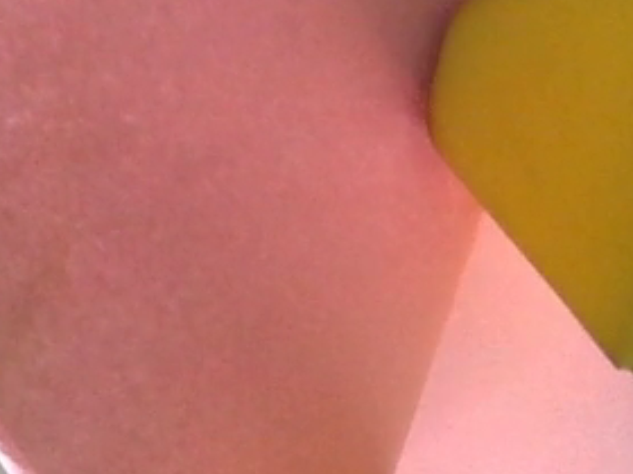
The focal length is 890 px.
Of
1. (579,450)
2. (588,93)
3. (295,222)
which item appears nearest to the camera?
(588,93)

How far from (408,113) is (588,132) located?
2.6 cm

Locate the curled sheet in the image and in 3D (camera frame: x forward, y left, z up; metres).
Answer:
(150, 262), at (0.084, 0.015, -0.002)

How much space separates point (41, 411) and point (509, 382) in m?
0.055

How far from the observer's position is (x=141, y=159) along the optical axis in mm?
81

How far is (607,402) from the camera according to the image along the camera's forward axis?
120 millimetres

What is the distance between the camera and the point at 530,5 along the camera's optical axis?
3.00 inches

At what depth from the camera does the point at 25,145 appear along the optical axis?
0.076 meters

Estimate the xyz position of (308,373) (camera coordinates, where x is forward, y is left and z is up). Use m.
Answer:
(0.092, 0.001, -0.014)

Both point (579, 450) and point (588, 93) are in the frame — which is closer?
point (588, 93)

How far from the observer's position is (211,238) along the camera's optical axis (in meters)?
0.086

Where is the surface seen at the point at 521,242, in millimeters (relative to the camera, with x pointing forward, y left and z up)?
(75, -18, 0)

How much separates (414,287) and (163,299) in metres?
0.027

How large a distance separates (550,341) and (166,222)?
53 millimetres

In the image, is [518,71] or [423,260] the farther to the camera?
[423,260]

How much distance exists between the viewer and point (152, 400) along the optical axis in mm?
88

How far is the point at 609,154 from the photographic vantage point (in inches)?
2.61

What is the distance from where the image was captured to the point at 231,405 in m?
0.091
